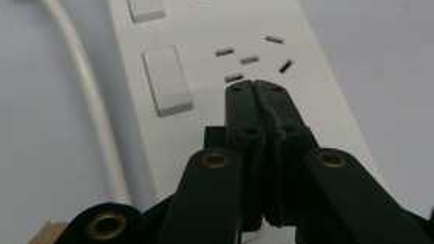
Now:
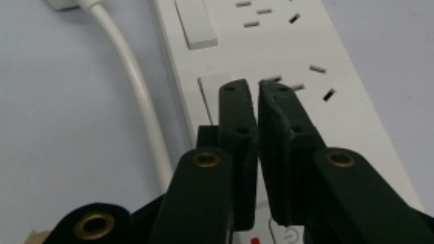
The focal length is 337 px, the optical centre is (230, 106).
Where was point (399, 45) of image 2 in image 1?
[373, 14]
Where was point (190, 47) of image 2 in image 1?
[135, 20]
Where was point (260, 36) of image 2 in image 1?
[212, 7]
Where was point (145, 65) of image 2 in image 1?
[97, 44]
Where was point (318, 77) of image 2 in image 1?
[275, 48]
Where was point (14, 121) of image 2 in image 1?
out of view
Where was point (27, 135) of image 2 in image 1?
out of view
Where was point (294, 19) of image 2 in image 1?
out of view
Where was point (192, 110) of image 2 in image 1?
[134, 87]
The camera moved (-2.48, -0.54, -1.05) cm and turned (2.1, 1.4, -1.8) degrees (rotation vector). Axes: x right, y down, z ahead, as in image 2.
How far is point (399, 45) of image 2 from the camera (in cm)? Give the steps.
Same point in image 1: (373, 14)
Lens distortion: small
With the camera's turn undone = (373, 14) rotated by (-2.1, -1.4, 1.8) degrees = (365, 32)
Disparity in x = 365 − 399 = -34 px
Pixels from centre = 365 − 230 = 135 px
Depth = (focal length × move right − pixels from centre × move ahead) / disparity = (337 × (-2.48) − 135 × (-1.05)) / (-34) = (-835.76 − (-141.75)) / (-34) = -694.01 / (-34) = 20.4 cm
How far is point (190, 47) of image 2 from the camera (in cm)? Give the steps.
Same point in image 1: (135, 20)
Lens distortion: small
With the camera's turn undone = (135, 20) rotated by (-2.1, -1.4, 1.8) degrees = (129, 29)
Disparity in x = 129 − 190 = -61 px
Pixels from centre = 129 − 230 = -101 px
Depth = (focal length × move right − pixels from centre × move ahead) / disparity = (337 × (-2.48) − (-101) × (-1.05)) / (-61) = (-835.76 − 106.05) / (-61) = -941.81 / (-61) = 15.4 cm
